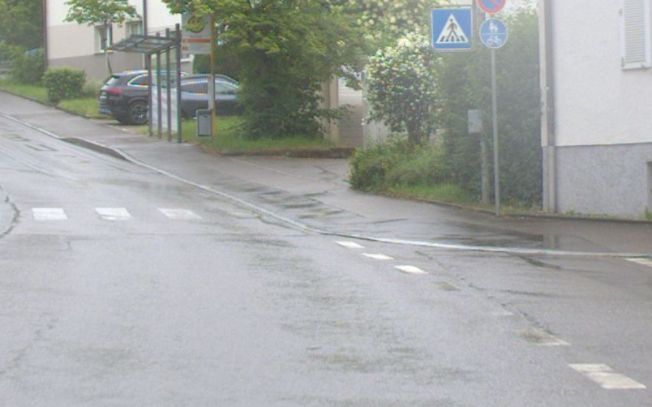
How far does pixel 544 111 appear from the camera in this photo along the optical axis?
38902 mm

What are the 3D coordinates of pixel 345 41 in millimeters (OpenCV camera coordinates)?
(470, -3820, 66070)

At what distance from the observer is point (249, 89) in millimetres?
79744

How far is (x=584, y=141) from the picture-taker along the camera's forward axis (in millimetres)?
38232

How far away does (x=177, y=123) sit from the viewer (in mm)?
76478

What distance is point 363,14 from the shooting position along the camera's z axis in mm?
66652

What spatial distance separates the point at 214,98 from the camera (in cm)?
7956

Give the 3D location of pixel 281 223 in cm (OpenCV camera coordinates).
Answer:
(-64, 28, 4024)

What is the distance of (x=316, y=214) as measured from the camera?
4019cm

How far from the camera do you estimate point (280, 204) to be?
4308 centimetres

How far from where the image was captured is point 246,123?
73.7 metres

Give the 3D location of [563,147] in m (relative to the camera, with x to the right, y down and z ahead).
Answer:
(3.32, -0.79, 38.85)
